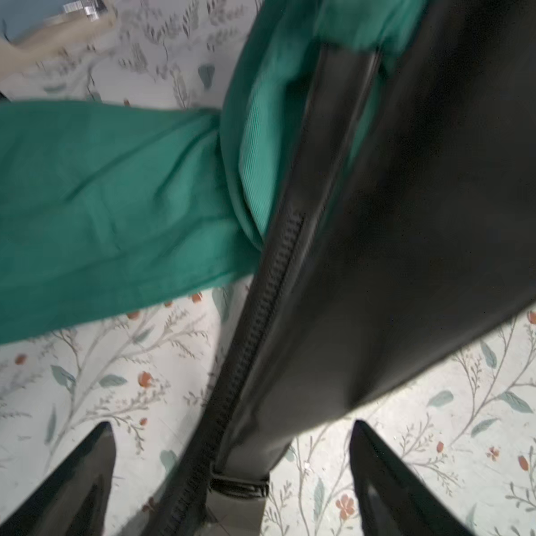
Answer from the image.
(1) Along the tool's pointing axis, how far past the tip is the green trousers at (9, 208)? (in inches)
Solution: 7.5
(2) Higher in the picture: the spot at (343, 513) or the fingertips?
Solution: the fingertips
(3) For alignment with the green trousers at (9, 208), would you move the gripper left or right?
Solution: left
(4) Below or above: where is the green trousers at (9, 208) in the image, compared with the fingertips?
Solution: above
